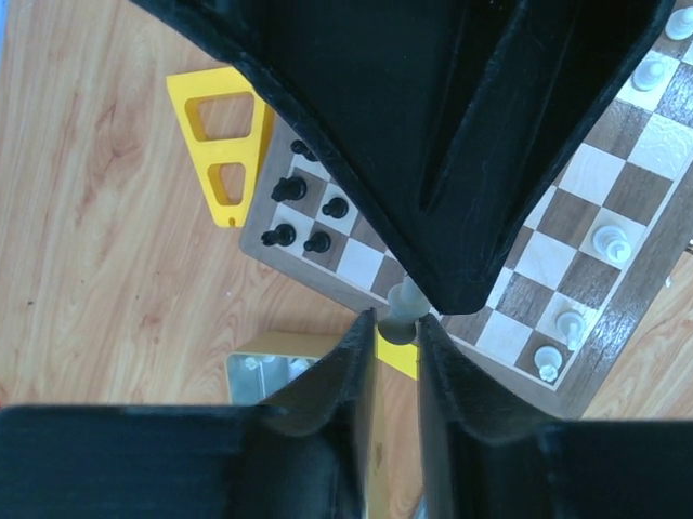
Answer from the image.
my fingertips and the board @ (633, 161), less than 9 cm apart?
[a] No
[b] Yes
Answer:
[a] No
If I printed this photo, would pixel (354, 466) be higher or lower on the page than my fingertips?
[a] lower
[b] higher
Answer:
[a] lower
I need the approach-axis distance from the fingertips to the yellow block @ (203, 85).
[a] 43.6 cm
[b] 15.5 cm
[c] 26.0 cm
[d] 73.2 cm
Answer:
[c] 26.0 cm
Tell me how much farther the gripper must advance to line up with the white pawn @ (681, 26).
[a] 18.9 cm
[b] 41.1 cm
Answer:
[a] 18.9 cm
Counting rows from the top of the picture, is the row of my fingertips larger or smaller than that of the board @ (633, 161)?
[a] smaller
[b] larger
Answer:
[b] larger
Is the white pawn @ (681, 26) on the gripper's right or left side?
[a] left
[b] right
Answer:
[b] right
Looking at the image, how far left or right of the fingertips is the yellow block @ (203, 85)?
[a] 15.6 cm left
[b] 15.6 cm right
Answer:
[a] 15.6 cm left
